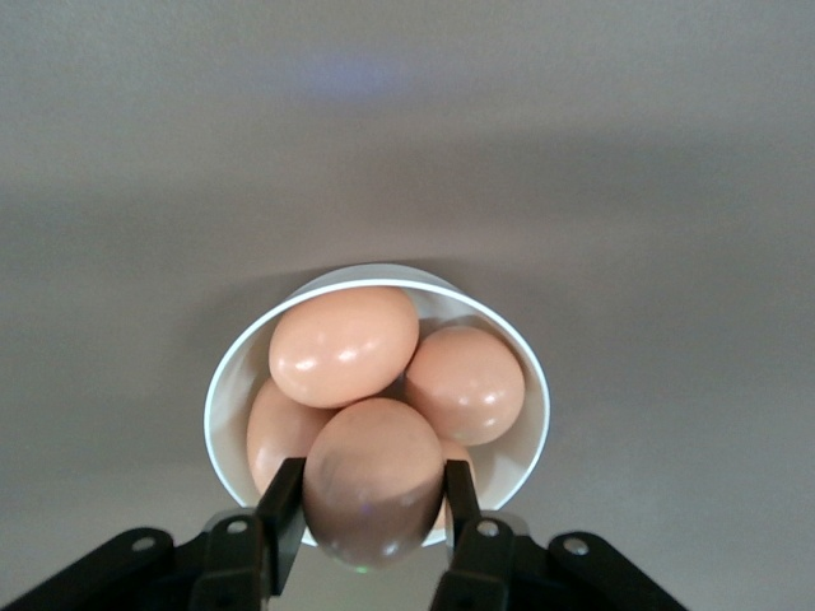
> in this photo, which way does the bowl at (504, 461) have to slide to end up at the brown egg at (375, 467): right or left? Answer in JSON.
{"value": "left"}
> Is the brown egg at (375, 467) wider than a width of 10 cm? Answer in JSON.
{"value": false}
